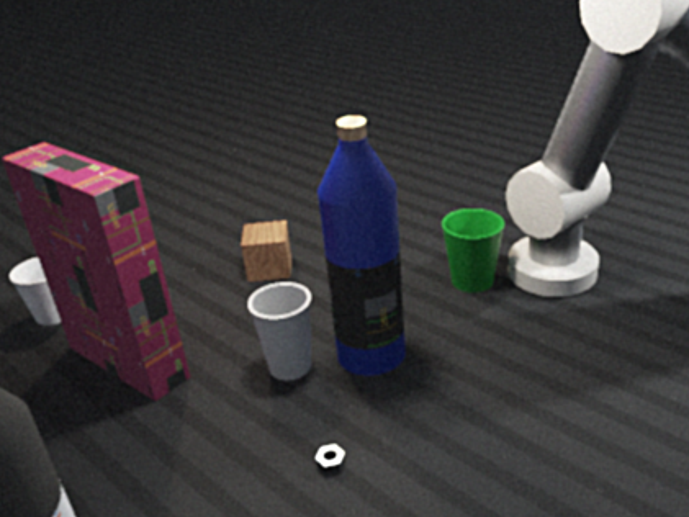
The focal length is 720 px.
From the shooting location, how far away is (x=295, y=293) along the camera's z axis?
891 mm

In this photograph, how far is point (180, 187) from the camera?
4.653 feet

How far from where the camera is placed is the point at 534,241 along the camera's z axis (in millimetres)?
994

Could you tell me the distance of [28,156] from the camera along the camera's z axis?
2.788ft

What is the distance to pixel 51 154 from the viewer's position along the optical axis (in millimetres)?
849

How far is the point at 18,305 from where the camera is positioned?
1.098 meters

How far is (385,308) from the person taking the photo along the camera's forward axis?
840mm

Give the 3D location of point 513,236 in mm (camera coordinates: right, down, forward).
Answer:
(272, -36, 1146)

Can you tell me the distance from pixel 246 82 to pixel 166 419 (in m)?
1.313

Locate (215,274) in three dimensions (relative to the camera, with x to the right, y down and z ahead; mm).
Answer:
(-199, 24, 1126)

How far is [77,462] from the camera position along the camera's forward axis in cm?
80.6

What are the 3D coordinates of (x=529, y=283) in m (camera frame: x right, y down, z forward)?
(0.260, 0.036, 0.996)

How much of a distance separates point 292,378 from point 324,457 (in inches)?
5.71

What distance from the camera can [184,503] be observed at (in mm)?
741
